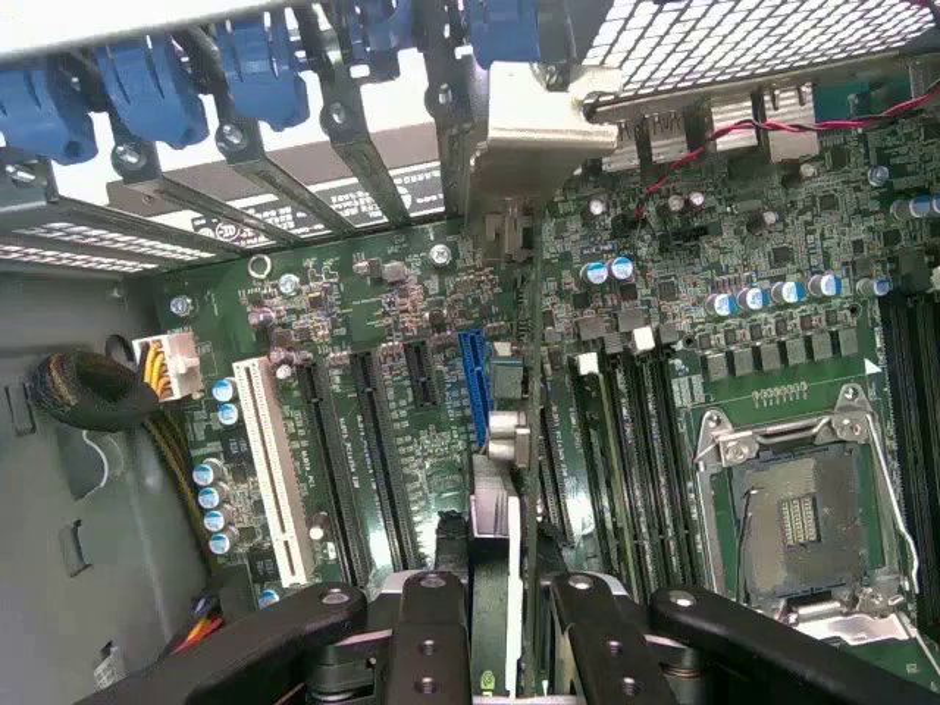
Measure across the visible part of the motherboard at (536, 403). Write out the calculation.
Actual size ≈ 28.5 cm
Endpoints: (181, 403), (908, 403)
Size in the image = 908 - 181 = 727 px
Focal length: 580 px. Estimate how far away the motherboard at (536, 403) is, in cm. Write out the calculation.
Distance = focal length · actual size / size in the image = 580 · 28.5 / 727 = 22.7 cm
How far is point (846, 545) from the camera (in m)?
0.232
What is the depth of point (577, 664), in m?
0.081
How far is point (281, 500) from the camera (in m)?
0.215
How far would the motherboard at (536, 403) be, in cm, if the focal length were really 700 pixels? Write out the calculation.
Distance = focal length · actual size / size in the image = 700 · 28.5 / 727 = 27.4 cm
